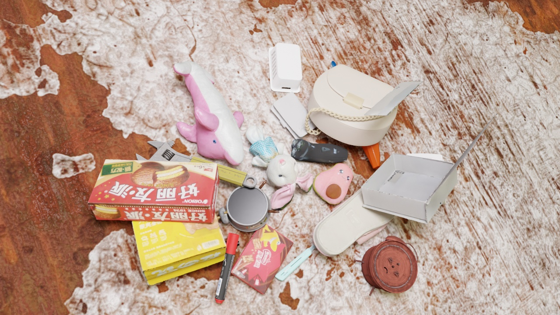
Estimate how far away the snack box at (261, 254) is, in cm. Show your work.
Endpoints: (278, 231), (246, 284)
True span ≈ 13.7 cm
Apparent span = √((278 − 246)² + (284 − 231)²) = 62 px
Focal length ≈ 400 px
Distance from the camera = focal length × true span / apparent span = 400 × 13.7 / 62 = 88.4 cm
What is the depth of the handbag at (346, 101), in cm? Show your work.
Endpoints: (312, 89), (391, 125)
True span ≈ 21.7 cm
Apparent span = √((391 − 312)² + (125 − 89)²) = 87 px
Distance from the camera = focal length × true span / apparent span = 400 × 21.7 / 87 = 99.8 cm
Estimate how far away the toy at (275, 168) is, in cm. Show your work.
Endpoints: (250, 126), (285, 206)
True span ≈ 20.1 cm
Apparent span = √((285 − 250)² + (206 − 126)²) = 87 px
Distance from the camera = focal length × true span / apparent span = 400 × 20.1 / 87 = 92.4 cm
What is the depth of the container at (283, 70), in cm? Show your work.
Endpoints: (284, 43), (286, 92)
True span ≈ 12.7 cm
Apparent span = √((286 − 284)² + (92 − 43)²) = 49 px
Distance from the camera = focal length × true span / apparent span = 400 × 12.7 / 49 = 103.7 cm
